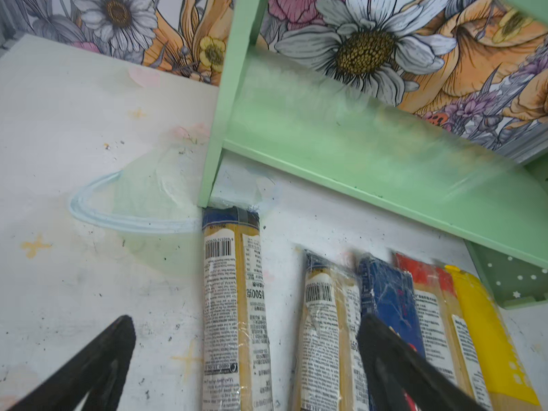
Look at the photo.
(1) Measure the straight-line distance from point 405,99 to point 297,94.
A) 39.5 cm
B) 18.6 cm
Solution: A
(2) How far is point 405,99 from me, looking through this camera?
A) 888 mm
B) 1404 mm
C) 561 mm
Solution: C
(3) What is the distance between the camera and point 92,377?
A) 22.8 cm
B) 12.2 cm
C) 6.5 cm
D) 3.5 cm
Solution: C
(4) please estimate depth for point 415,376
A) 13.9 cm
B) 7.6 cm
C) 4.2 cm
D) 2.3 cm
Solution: B
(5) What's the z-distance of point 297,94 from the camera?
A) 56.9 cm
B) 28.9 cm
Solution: B
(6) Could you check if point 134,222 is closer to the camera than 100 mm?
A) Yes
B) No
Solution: B
